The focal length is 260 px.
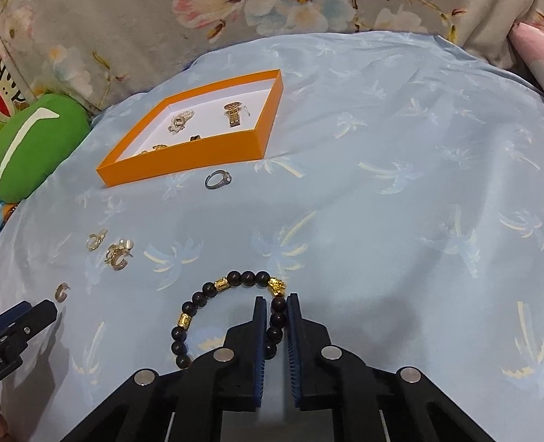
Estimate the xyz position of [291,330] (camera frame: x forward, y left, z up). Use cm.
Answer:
(9.5, -0.8, -4.3)

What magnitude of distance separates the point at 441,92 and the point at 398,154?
7.30 inches

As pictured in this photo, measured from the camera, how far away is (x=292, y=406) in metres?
0.091

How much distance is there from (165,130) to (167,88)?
0.204m

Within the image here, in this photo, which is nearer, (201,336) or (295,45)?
(201,336)

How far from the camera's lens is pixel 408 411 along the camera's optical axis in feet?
0.155

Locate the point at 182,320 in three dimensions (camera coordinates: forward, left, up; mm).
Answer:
(129, 50, -54)

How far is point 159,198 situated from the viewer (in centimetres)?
22.6

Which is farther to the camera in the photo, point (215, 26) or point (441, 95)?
point (215, 26)

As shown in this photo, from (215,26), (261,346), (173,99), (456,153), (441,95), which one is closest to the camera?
(261,346)

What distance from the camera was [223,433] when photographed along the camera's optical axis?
0.086 meters

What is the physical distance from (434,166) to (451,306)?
0.125m

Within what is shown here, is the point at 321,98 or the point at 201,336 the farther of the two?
the point at 321,98

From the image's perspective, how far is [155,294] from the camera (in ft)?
0.495

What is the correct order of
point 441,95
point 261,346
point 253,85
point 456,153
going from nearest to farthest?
point 261,346
point 456,153
point 441,95
point 253,85

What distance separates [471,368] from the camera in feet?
0.253

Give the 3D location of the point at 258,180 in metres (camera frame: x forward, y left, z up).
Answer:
(0.208, 0.011, 0.033)

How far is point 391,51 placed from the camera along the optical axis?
34.4cm

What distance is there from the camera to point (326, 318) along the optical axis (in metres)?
0.117

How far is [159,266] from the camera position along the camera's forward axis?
167 mm

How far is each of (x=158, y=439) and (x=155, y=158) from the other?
0.800 ft

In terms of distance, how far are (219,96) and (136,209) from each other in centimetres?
25.3

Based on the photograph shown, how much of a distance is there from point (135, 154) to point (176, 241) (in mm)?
220
